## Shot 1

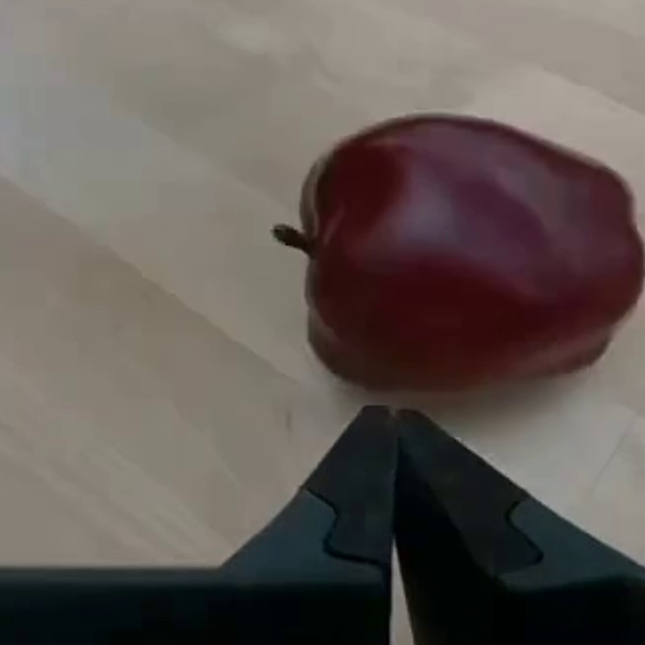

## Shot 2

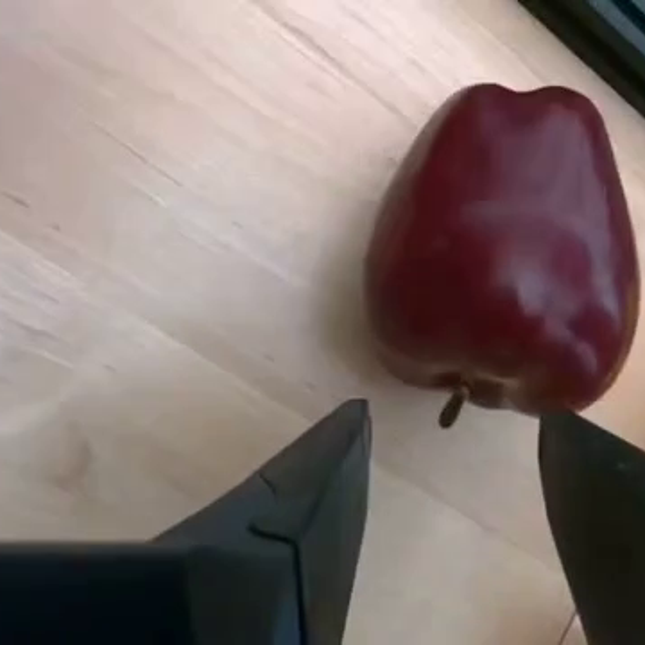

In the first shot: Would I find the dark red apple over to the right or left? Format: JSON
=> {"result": "right"}
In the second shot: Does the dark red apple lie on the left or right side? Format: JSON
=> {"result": "right"}
